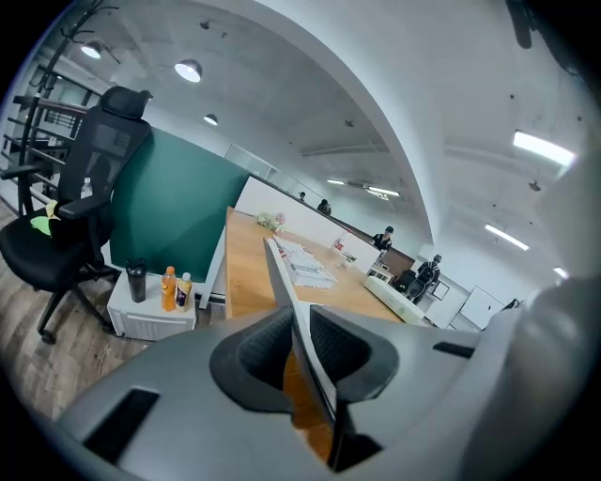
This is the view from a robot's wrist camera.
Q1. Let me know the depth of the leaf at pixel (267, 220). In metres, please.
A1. I'd say 0.720 m.

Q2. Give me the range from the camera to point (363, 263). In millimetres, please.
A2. About 1550 mm.

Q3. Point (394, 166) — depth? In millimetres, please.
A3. About 3230 mm from the camera.

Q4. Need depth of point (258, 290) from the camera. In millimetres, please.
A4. About 268 mm.

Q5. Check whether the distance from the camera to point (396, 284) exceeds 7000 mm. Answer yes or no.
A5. No.

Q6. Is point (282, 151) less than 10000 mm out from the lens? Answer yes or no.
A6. Yes.

